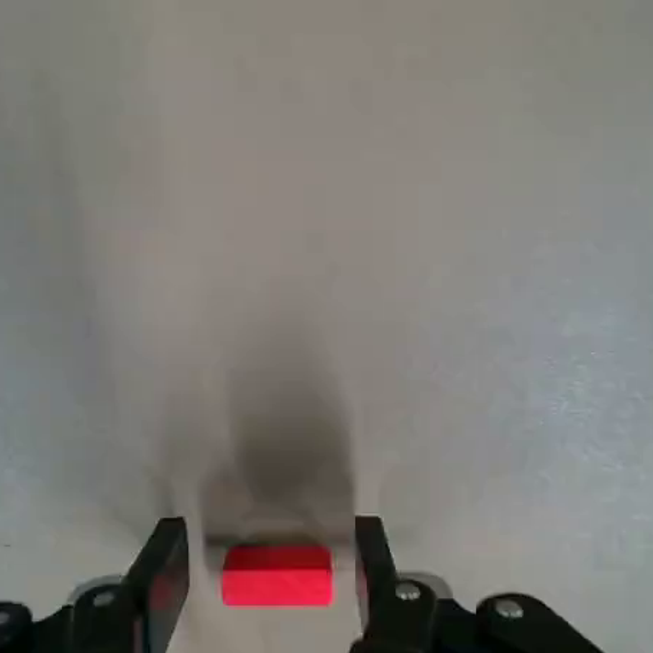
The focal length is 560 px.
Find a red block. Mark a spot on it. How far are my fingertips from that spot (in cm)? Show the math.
Where the fingertips would meet: pixel (275, 542), depth ≈ 15.6 cm
Red block: pixel (263, 574), depth ≈ 15.5 cm
Forward = object depth − fingertip depth = 15.5 − 15.6 = -0.1 cm
Right of the fingertips ≈ -0.3 cm
Down from the fingertips ≈ 0.9 cm
Distance = √(forward² + right² + down²) = √((-0.1)² + (-0.3)² + 0.9²) = 1.0 cm
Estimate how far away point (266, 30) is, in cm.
14.3
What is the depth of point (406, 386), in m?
0.157
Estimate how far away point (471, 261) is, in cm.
15.1
